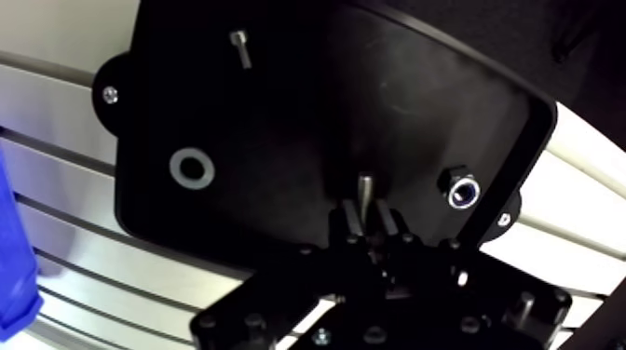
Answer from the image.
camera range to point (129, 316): 0.252 m
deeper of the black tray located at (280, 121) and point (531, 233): point (531, 233)
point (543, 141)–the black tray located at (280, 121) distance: 0.132 m
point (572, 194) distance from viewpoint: 0.185 m
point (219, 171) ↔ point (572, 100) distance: 0.201 m
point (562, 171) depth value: 0.178 m
